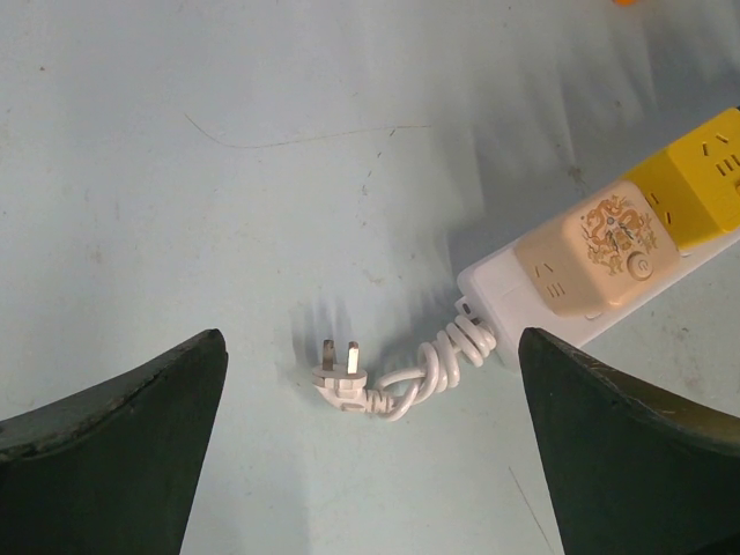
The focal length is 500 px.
If tape were laid horizontally from the left edge of the picture, which would it reach only using more tape, the yellow cube near column 712, row 179 or the power strip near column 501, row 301?
The yellow cube.
Suppose the lens faces south horizontally: is the yellow cube near column 712, row 179 more to the west or east of the image centre?
West.
If the picture were flipped upside down, would the power strip be below the yellow cube near column 712, row 179?
No.
Is the gripper's right side, from the camera's view, the side facing the power strip?
Yes.
If you crop this photo from the bottom edge upward, is the yellow cube near column 712, row 179 the last of the two to be cut away, compared with the power strip?
Yes.
